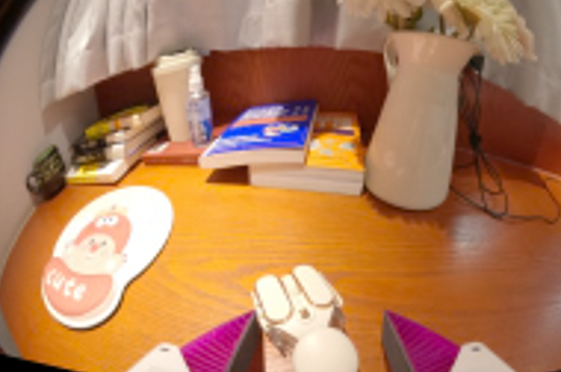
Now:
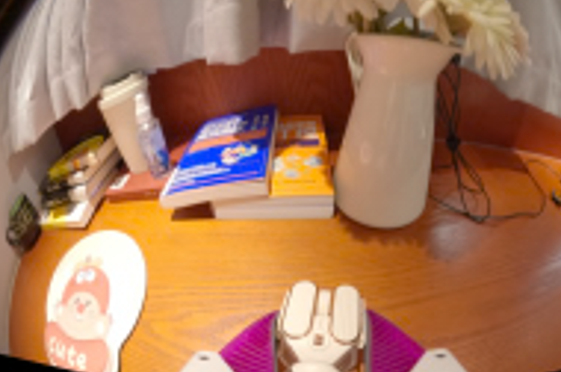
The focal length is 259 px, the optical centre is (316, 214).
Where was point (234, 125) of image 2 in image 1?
[276, 111]
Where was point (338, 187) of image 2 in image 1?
[368, 167]
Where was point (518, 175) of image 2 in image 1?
[536, 188]
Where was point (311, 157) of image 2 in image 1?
[345, 142]
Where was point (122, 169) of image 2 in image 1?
[163, 138]
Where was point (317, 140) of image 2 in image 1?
[352, 131]
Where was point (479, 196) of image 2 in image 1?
[498, 196]
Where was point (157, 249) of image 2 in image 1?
[188, 204]
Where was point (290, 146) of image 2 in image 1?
[327, 132]
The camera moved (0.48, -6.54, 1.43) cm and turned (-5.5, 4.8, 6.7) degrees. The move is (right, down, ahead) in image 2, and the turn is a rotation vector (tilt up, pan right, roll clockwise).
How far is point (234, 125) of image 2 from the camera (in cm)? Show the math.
In image 1: (276, 111)
Lens distortion: too large to triangulate
Estimated depth ≈ 38.6 cm
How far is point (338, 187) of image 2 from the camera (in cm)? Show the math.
In image 1: (368, 167)
Lens distortion: small
Without the rotation = (368, 167) rotated by (5.5, -4.8, -6.7) degrees = (339, 137)
Parallax in y = 137 - 187 = -50 px
Pixels from centre = 137 - 214 = -77 px
Depth = (focal length · move down - pixels from centre · move ahead) / parallax = (259 · (-6.54) - (-77) · 1.43) / (-50) = (-1693.86 - (-110.11)) / (-50) = -1583.75 / (-50) = 31.7 cm
